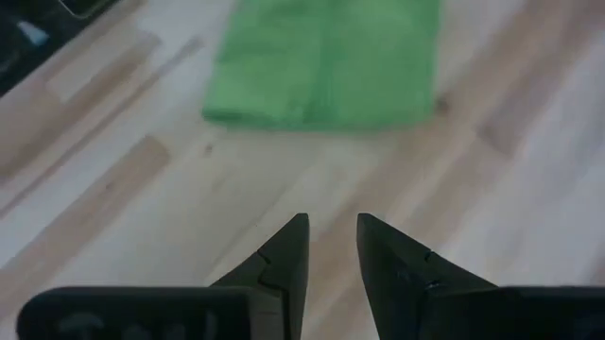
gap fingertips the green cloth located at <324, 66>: 0.222 m
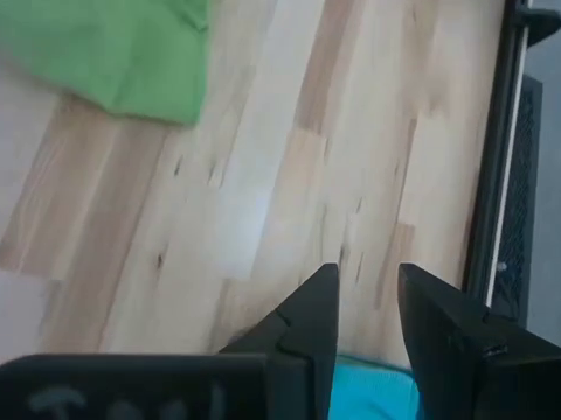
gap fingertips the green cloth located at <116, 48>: 0.304 m
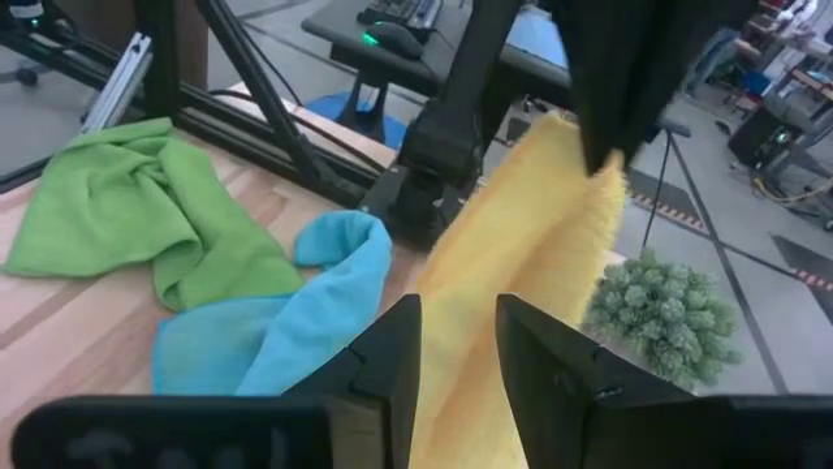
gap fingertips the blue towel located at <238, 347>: 0.304 m
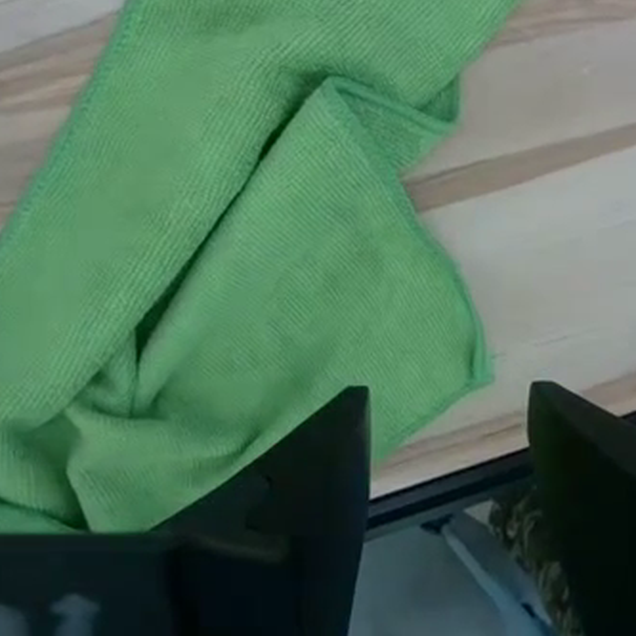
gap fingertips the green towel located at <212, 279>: 0.144 m
